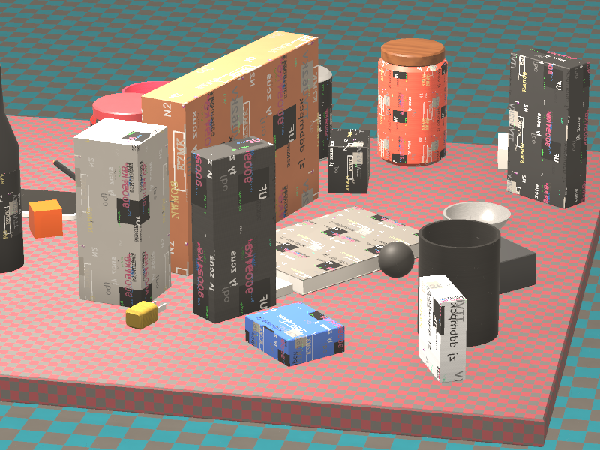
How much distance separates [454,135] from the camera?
220.22 inches

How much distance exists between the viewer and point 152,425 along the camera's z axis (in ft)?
13.658

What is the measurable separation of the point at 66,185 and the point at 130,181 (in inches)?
17.00

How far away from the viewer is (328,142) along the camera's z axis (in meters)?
3.103

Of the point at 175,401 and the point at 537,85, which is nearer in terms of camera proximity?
the point at 175,401

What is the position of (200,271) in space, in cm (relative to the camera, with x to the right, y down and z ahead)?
(-10.4, 4.9, 261.6)

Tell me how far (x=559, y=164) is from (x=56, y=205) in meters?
0.590

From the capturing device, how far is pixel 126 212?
8.604 feet

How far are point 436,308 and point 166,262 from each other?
36.9 cm

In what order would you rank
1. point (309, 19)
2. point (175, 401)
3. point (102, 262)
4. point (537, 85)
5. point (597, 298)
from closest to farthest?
point (175, 401)
point (102, 262)
point (537, 85)
point (597, 298)
point (309, 19)

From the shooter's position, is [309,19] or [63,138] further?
[309,19]

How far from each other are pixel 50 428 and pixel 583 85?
5.046 feet

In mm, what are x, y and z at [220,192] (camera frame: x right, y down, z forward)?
(-82, -34, 2572)

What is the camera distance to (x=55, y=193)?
2974 mm

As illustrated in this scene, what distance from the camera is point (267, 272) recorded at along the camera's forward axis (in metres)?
2.643

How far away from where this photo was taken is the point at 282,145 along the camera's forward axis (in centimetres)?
287.9

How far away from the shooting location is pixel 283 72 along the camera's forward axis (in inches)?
112.31
